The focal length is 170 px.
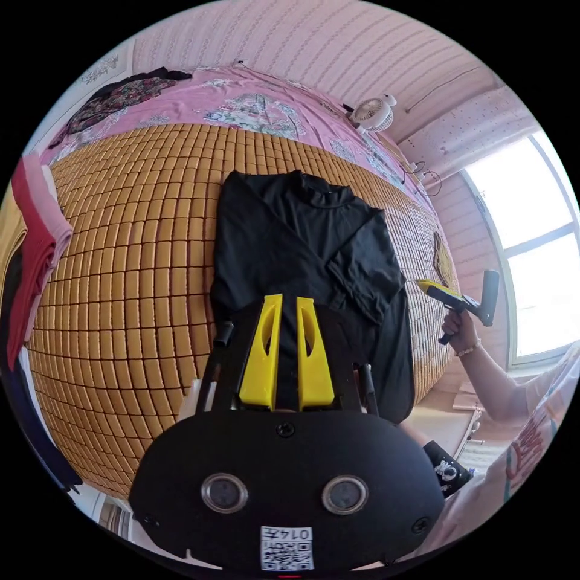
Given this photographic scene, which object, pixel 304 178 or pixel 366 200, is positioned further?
pixel 366 200

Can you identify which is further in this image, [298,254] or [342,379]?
[298,254]

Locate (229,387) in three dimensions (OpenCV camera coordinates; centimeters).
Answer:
(-2.6, 3.8, 6.1)

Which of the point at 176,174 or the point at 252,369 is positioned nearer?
the point at 252,369

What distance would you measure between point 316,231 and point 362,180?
348 millimetres

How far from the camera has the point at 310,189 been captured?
1.001 ft

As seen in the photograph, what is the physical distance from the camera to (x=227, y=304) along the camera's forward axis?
0.213 m

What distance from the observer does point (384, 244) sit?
1.306 ft

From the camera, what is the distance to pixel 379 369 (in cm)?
30.7

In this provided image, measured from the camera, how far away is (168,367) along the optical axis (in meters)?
0.168

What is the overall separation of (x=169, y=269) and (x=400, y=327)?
0.469 metres

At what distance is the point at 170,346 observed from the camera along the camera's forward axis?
6.88 inches

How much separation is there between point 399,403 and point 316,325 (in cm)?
42.5

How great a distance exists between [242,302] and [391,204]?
0.626 m

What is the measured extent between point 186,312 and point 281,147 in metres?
0.443

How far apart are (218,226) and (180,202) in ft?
0.273

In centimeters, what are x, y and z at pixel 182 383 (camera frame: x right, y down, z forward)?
(-14.1, 11.0, 17.1)

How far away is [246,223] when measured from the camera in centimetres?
24.7

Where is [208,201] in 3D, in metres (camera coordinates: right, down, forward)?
(-0.139, -0.154, 0.232)

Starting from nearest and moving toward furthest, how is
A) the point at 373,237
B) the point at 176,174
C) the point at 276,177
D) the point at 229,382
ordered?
the point at 229,382, the point at 176,174, the point at 276,177, the point at 373,237

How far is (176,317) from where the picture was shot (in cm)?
18.6

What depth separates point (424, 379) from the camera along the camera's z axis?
405 millimetres

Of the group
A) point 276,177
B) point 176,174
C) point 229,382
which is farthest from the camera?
point 276,177
